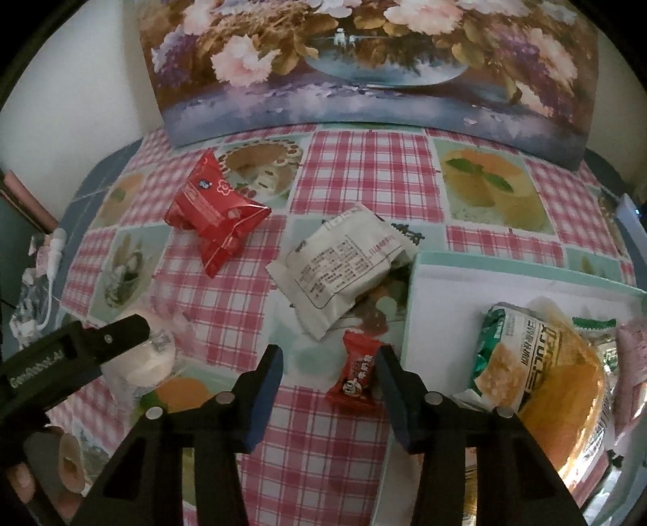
how far away is the mint-rimmed box from the camera in this shot
(Unit: mm) A rough figure will do. approx. 129 mm
Tell which is farther away: the small red candy or the white packet. the white packet
In the real world, how wide is the white packet? (Unit: mm) A rough figure will do. approx. 52 mm
Compute the real length of the white packet. (Unit: mm) A rough figure will do. approx. 83 mm
